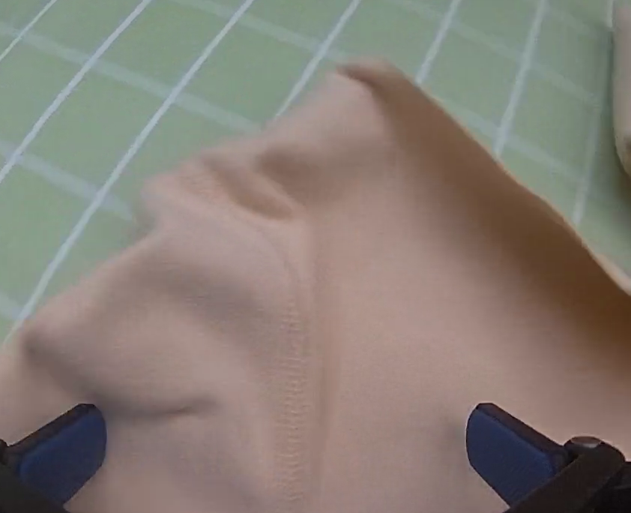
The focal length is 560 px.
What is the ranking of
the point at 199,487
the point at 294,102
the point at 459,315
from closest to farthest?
the point at 199,487, the point at 459,315, the point at 294,102

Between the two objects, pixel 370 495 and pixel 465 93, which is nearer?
pixel 370 495

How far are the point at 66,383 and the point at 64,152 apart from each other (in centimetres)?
8.5

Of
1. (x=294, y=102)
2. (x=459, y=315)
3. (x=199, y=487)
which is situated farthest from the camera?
(x=294, y=102)

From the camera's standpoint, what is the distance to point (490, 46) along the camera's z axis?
0.23 metres

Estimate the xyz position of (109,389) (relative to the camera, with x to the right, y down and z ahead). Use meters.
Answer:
(-0.056, 0.036, 0.142)

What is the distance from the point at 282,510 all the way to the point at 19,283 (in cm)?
10.8

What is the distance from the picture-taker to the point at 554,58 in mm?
230

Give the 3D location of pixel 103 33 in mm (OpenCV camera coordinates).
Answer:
(-85, -92, 203)

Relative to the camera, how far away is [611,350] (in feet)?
0.55

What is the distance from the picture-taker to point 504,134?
0.681 feet

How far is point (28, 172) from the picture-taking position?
177 millimetres

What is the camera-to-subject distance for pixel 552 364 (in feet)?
0.55

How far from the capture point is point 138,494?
13.6 centimetres

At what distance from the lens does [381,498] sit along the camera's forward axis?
0.15 m

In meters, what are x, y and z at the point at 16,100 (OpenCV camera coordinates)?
(-0.114, -0.061, 0.187)

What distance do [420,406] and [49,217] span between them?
5.25 inches

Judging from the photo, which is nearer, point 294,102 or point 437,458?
point 437,458

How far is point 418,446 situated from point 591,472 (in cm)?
7.5

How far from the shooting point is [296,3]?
220 mm

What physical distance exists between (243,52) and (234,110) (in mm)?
29

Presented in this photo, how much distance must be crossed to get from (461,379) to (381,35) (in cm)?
14.1

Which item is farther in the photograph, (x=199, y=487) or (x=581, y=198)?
(x=581, y=198)
